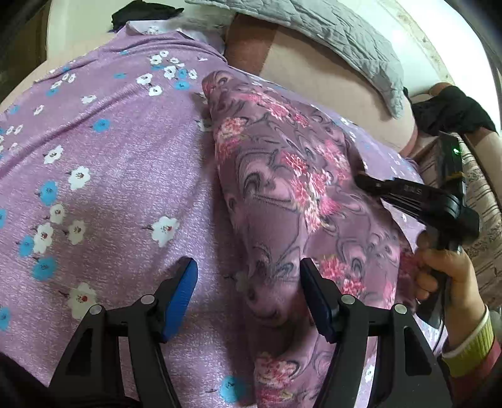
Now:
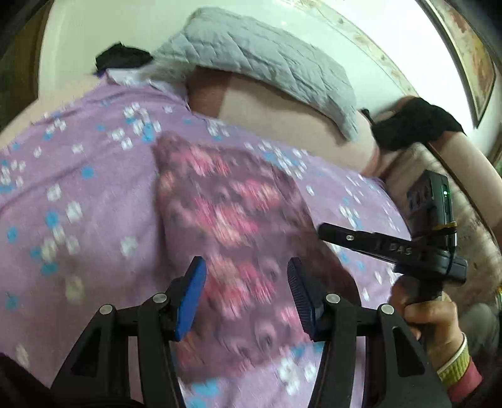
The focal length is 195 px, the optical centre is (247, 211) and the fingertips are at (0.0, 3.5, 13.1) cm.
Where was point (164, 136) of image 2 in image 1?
[212, 75]
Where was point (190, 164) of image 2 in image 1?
[262, 105]
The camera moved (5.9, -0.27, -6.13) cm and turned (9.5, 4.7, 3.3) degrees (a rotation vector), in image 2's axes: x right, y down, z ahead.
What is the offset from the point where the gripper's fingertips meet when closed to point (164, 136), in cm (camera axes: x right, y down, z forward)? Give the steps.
Same point in image 1: (212, 75)
Lens distortion: too large to triangulate
Depth by eye ≈ 26.3 cm
Right of the camera ≈ -12.7 cm
Down from the camera ≈ -11.4 cm
From the fingertips = (right, down, depth) - fingertips = (-12.7, -11.4, 26.3) - (0.0, 3.5, 13.1) = (-12.7, -14.9, 13.2) cm
If I closed now, would that point be between the fingertips? no
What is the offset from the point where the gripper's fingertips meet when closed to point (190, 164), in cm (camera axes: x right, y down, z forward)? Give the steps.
Same point in image 1: (262, 105)
Lens distortion: large, but it mostly cancels out here
Without the rotation = (262, 105) rotated by (-9.5, -4.7, -3.3) degrees = (241, 144)
Shift in x = 241 - 190 = 51 px
Pixels from centre = 241 - 247 = -6 px
Depth = (focal length * move right - pixels from centre * move ahead) / shift = (195 * 5.9 - (-6) * (-6.13)) / 51 = (1150.5 - 36.78) / 51 = 1113.72 / 51 = 21.8 cm
Right of the camera ≈ -6.7 cm
Down from the camera ≈ -5.5 cm
From the fingertips = (right, down, depth) - fingertips = (-6.7, -5.5, 21.8) - (0.0, 3.5, 13.1) = (-6.7, -9.0, 8.7) cm
If I closed now, would that point be between the fingertips? no
